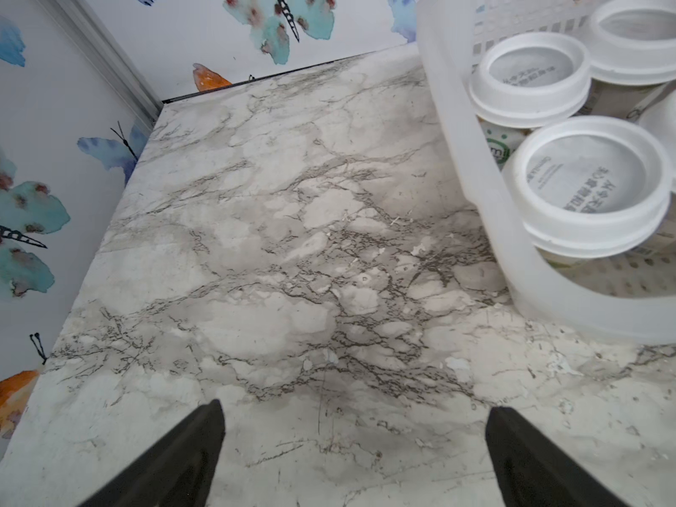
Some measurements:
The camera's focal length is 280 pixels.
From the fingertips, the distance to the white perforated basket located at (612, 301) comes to 91 millimetres.
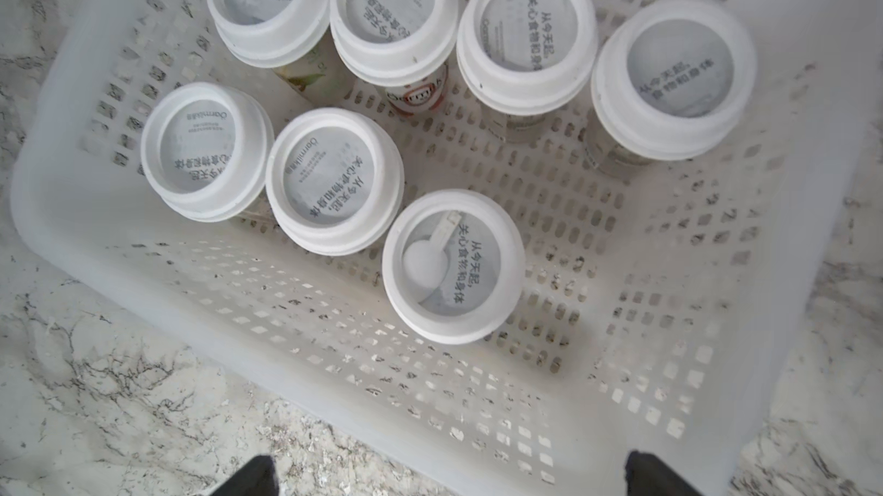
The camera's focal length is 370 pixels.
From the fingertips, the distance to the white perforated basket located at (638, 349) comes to 142 millimetres.
